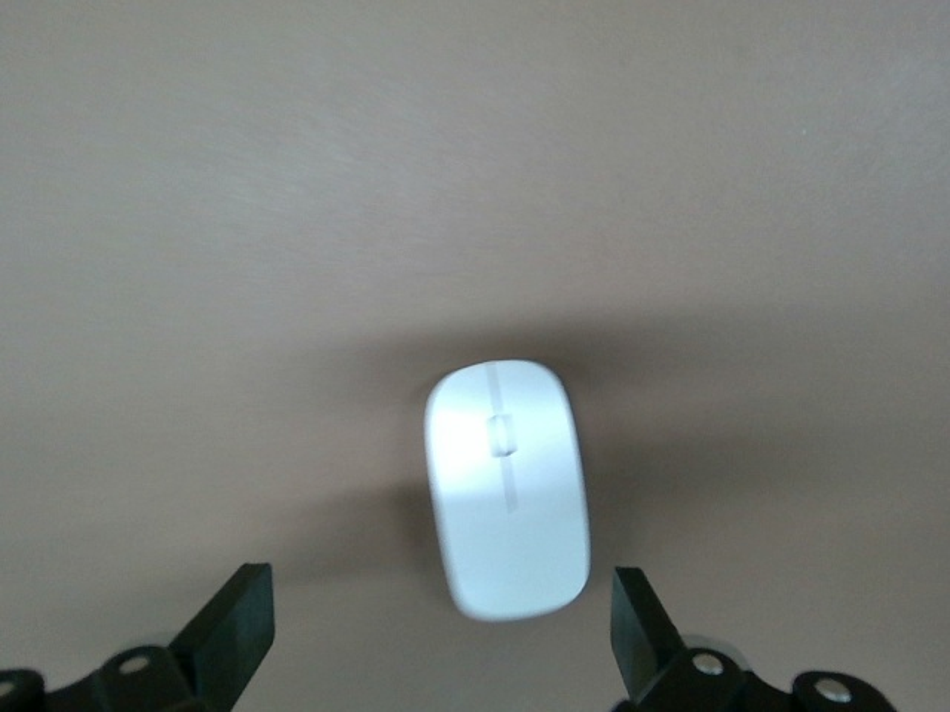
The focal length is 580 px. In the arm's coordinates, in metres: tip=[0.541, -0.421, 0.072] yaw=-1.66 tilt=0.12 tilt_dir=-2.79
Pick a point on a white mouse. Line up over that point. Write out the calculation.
White mouse: pixel (505, 490)
Spot straight below the gripper: (444, 503)
Offset right in the picture ~ 0.023 m
Offset up in the picture ~ 0.005 m
Picture right, in the arm's axes = (cos(yaw), sin(yaw)) = (cos(-1.66), sin(-1.66)) = (-0.089, -0.996)
Picture up, in the arm's axes = (-sin(yaw), cos(yaw)) = (0.996, -0.089)
Move = offset right * picture right + offset up * picture up = 0.023 * (-0.089, -0.996) + 0.005 * (0.996, -0.089) = (0.003, -0.023) m
Goal = tip + move = (0.541, -0.421) + (0.003, -0.023) = (0.544, -0.444) m
Distance to move = sqrt(0.003**2 + (-0.023)**2) = 0.023 m
Lined up already (within 0.02 m)? 0.023 >= 0.02, so no
